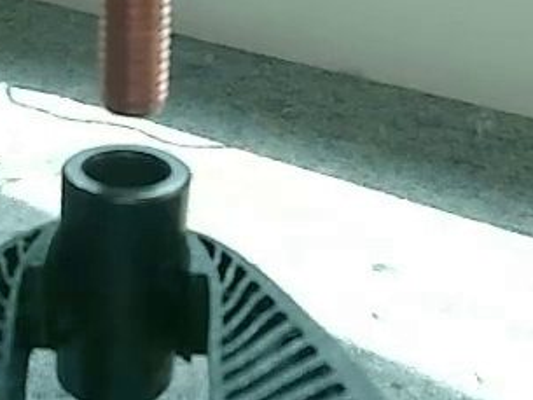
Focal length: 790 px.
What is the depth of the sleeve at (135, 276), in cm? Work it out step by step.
Actual span ≈ 2.1 cm
Edge pixels: (46, 276), (189, 276)
Span in the image = 189 - 46 = 143 px
Depth = focal length · actual span / span in the image = 790 · 2.1 / 143 = 11.6 cm
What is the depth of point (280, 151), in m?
0.42
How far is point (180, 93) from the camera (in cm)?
48.5
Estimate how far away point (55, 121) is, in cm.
45.7
